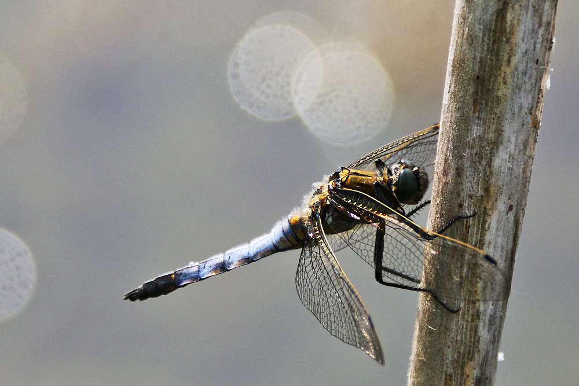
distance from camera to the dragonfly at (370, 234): 6 centimeters
